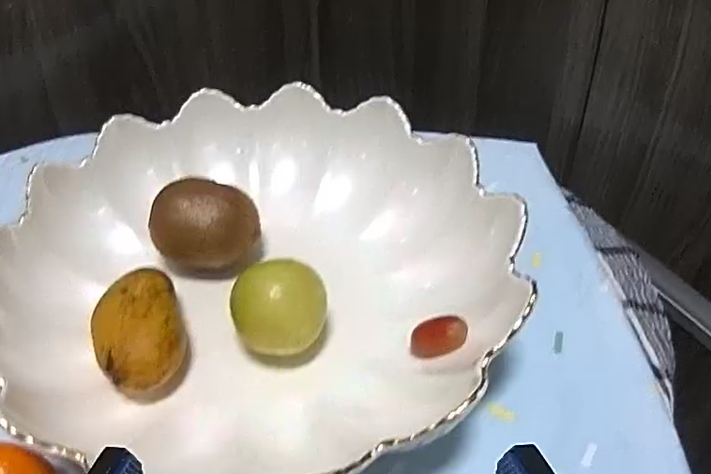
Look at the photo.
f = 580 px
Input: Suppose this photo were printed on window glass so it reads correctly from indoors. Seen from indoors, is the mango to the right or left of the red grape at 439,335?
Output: Left.
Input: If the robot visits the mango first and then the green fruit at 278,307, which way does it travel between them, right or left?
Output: Right.
